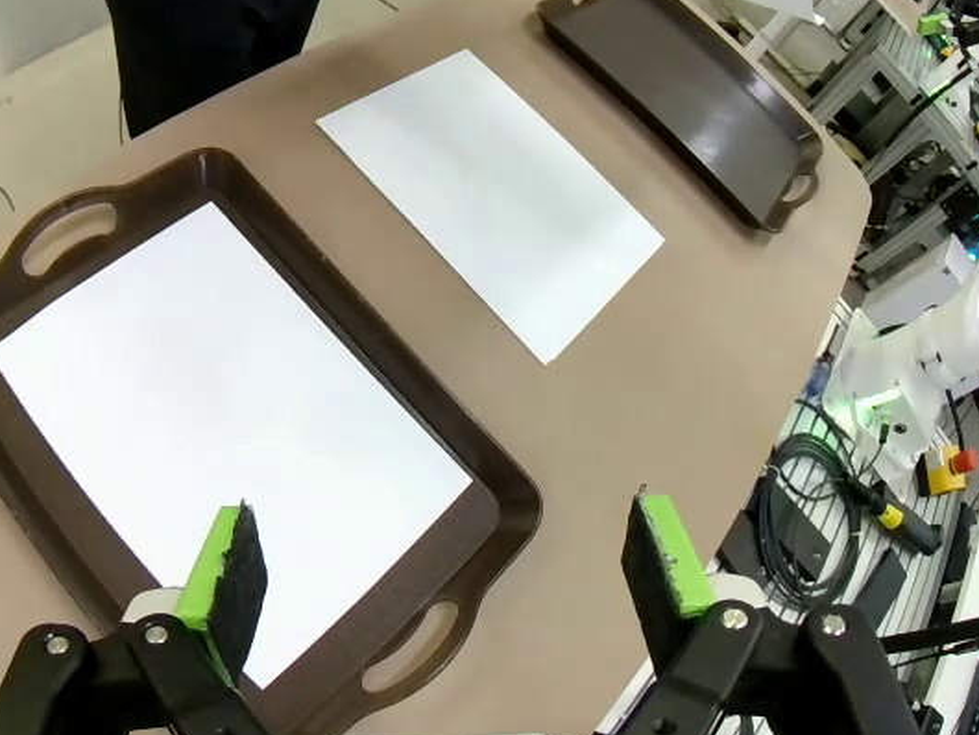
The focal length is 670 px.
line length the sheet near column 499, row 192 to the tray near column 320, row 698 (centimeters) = 45
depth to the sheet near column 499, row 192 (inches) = 24
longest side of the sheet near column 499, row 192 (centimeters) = 29
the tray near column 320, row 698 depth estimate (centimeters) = 37
